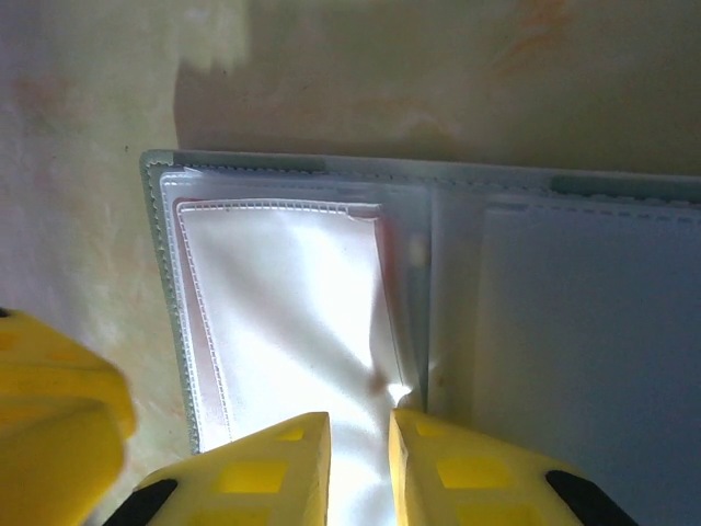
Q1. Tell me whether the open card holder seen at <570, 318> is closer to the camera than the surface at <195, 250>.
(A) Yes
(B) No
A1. A

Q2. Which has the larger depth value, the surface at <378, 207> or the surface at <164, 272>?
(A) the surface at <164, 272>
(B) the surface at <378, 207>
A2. A

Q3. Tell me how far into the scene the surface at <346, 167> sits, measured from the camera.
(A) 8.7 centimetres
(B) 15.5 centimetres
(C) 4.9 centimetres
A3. A

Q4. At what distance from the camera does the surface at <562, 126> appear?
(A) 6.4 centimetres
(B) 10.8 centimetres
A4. A

